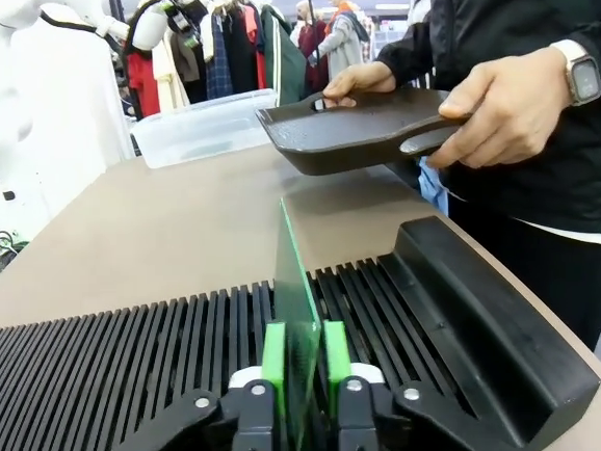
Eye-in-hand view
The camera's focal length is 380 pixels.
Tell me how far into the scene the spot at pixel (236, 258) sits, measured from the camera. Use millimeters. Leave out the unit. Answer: 348
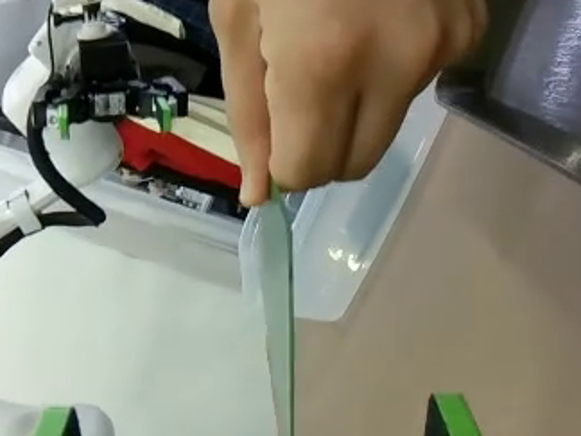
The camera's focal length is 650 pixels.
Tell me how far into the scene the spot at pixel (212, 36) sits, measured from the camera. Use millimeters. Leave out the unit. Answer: 1710
